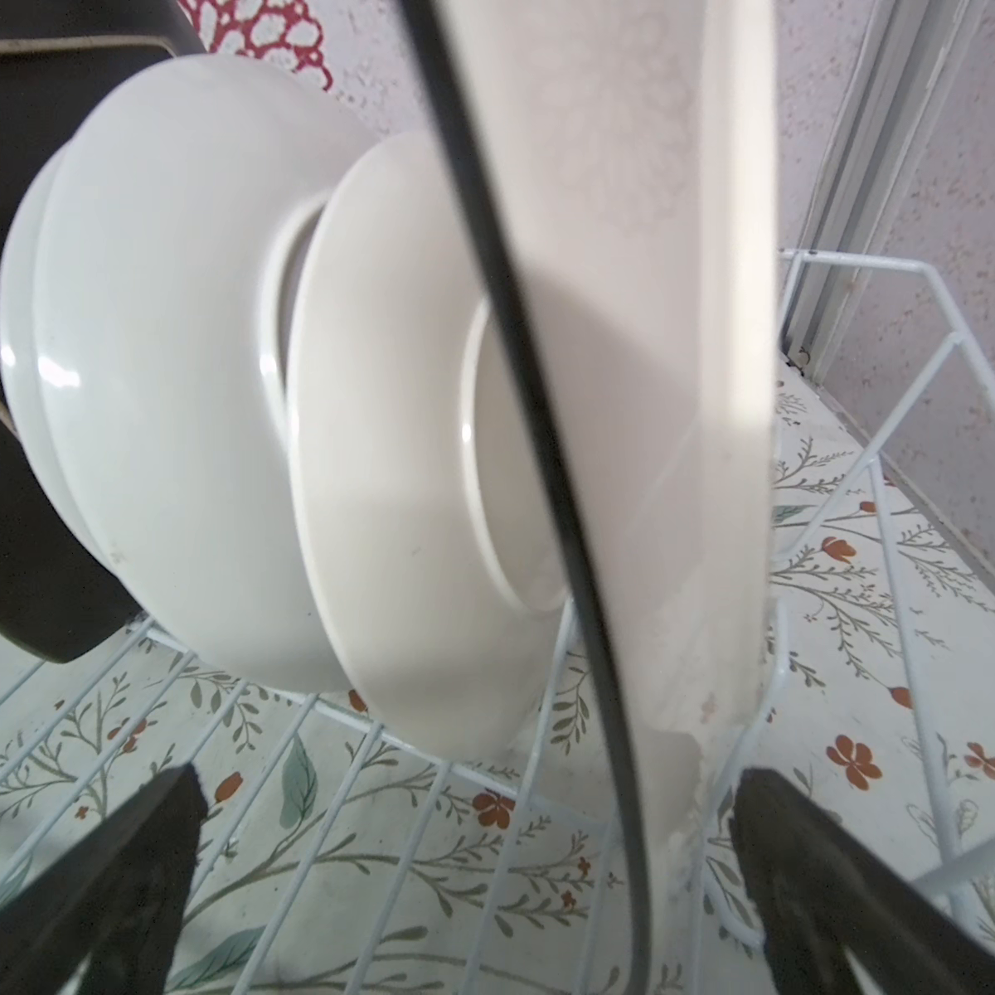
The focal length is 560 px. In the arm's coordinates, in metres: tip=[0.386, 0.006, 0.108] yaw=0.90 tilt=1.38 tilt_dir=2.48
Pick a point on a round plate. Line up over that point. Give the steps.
Round plate: at (199, 171)
Spot straight below the gripper: (475, 973)
Gap right in the image ≈ -0.062 m
Gap up in the image ≈ 0.104 m
Image right, in the arm's axes = (cos(yaw), sin(yaw)) = (cos(0.90), sin(0.90)) = (0.622, 0.783)
Image up, in the arm's axes = (-sin(yaw), cos(yaw)) = (-0.783, 0.622)
Move = gap right × image right + gap up × image up = -0.062 × (0.622, 0.783) + 0.104 × (-0.783, 0.622) = (-0.120, 0.016) m
Target = tip + move = (0.386, 0.006) + (-0.120, 0.016) = (0.266, 0.022) m
Distance to move = √((-0.120)² + 0.016²) = 0.121 m
Lined up to begin with (within 0.02 m)? 0.121 ≥ 0.02, so no
